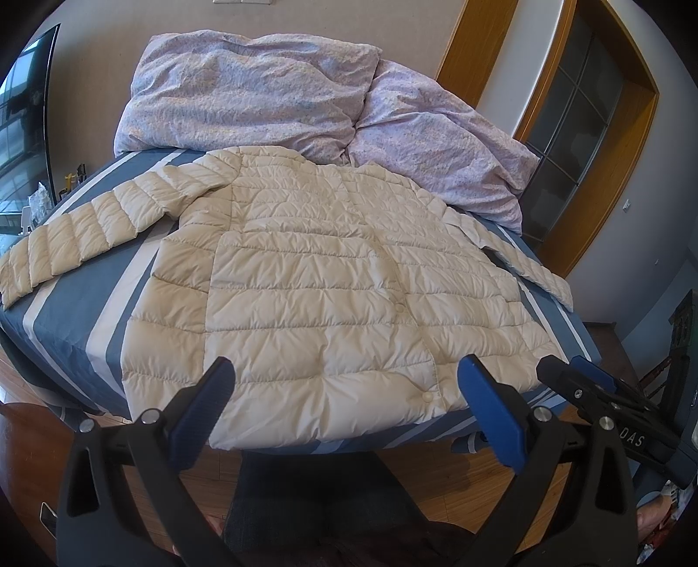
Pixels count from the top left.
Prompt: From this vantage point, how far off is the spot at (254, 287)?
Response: 247mm

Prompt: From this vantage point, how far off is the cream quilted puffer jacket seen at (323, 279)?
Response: 277mm

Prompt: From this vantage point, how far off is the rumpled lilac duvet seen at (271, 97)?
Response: 493mm

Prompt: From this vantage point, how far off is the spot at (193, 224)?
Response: 274mm

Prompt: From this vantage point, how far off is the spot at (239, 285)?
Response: 244mm

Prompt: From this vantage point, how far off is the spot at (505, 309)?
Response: 348mm

